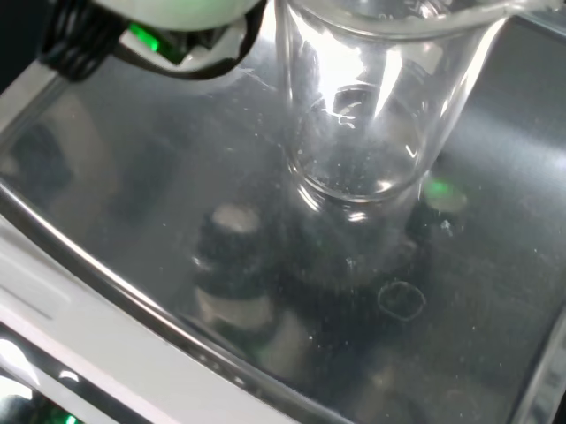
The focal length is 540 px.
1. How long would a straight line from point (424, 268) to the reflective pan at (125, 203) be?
9.3 cm
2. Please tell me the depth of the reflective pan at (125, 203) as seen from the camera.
16.7 cm
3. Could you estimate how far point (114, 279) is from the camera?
15.5 cm
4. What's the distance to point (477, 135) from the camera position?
17.6 cm
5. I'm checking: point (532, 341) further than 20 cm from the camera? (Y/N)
N
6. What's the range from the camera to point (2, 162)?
17.3 cm
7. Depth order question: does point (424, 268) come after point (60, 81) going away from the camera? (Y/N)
N
